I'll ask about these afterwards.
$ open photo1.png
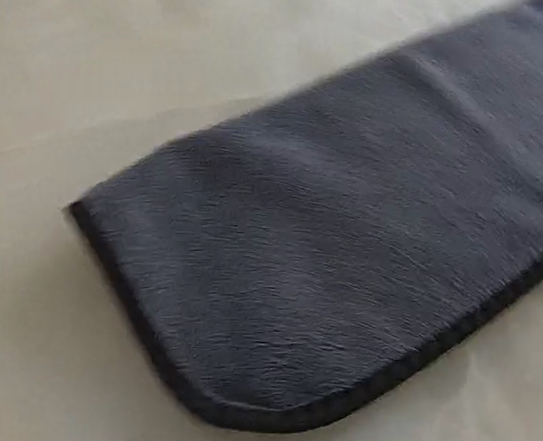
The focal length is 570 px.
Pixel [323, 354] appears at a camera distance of 20.7 cm.
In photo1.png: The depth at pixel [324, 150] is 26.4 cm.
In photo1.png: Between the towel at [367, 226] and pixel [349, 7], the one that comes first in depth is the towel at [367, 226].
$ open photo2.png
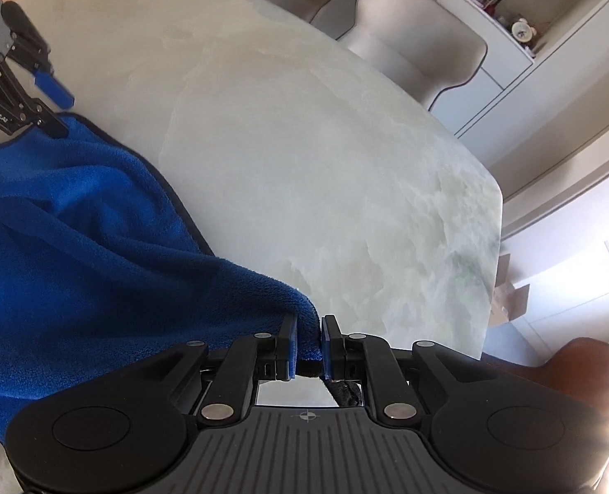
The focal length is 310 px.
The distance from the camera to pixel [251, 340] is 9.4 cm.
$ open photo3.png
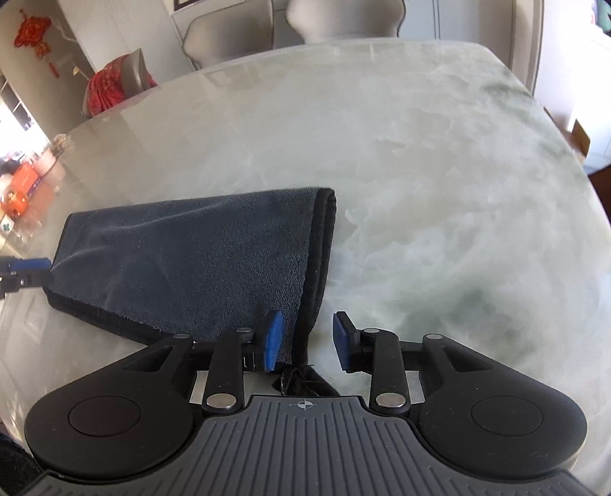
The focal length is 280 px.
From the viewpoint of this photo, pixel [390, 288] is 18.1 cm away.
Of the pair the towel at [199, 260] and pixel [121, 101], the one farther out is pixel [121, 101].
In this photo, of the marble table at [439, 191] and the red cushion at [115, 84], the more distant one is the red cushion.
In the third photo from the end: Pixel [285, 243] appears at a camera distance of 23.5 cm.
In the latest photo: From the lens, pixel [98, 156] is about 46.4 cm away.
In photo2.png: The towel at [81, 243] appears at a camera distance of 14.8 cm.
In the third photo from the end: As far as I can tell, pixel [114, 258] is 23.5 cm from the camera.
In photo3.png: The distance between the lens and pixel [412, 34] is 93.8 cm.
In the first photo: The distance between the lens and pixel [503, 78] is 28.9 cm.
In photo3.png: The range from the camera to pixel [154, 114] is 48.8 cm.
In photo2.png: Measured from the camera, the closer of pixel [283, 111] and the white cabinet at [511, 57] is pixel [283, 111].
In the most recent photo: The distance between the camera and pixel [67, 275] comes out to 25.2 cm.
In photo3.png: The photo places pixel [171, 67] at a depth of 123.8 cm.
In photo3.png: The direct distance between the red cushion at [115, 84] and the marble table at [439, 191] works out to 143.1 cm.
